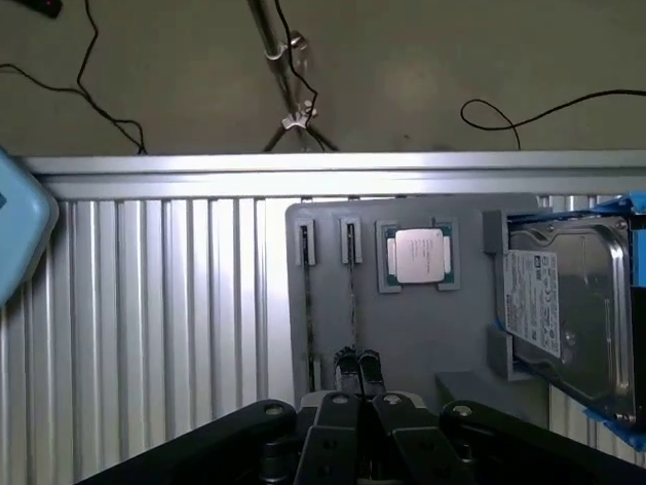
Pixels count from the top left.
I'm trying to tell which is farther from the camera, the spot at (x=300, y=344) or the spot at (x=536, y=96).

spot at (x=536, y=96)

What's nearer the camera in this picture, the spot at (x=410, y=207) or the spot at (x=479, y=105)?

spot at (x=410, y=207)

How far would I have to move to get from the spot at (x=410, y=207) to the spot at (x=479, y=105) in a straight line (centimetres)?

104.2

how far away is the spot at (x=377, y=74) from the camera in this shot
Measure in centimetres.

121.6

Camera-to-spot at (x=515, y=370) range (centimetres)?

29.4

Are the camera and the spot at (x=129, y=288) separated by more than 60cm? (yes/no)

No.

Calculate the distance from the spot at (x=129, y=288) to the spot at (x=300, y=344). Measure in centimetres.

15.1

